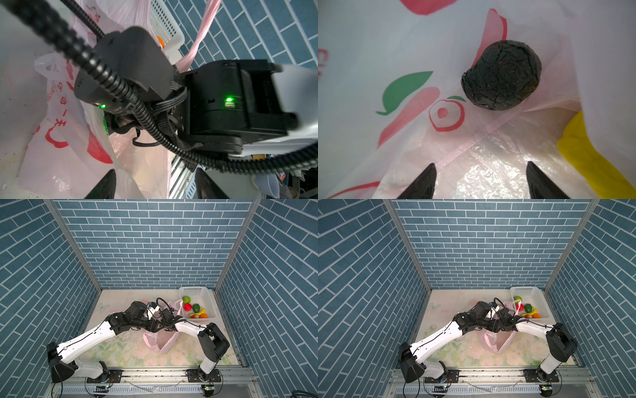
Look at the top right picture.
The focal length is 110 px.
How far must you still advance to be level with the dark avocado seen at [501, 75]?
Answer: 2.9 cm
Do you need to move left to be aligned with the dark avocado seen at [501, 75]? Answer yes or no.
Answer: No
